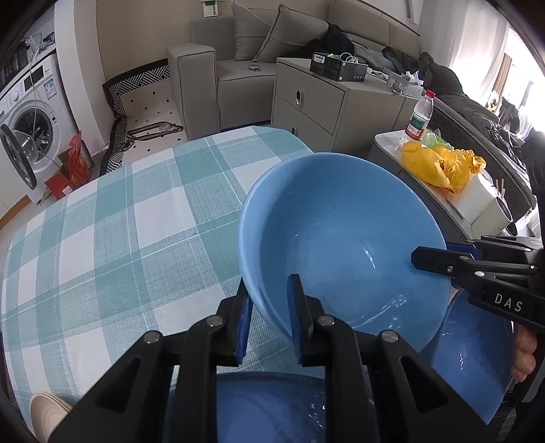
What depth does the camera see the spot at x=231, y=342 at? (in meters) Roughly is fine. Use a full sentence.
From the lens, the spot at x=231, y=342 is about 0.07 meters away.
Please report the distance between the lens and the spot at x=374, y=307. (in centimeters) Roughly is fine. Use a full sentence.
The depth of the spot at x=374, y=307 is 16 centimeters.
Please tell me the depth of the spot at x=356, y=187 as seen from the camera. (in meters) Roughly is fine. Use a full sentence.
The spot at x=356, y=187 lies at roughly 0.18 meters from the camera.
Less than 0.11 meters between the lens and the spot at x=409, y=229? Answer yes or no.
no
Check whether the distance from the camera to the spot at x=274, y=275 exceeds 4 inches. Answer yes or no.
yes
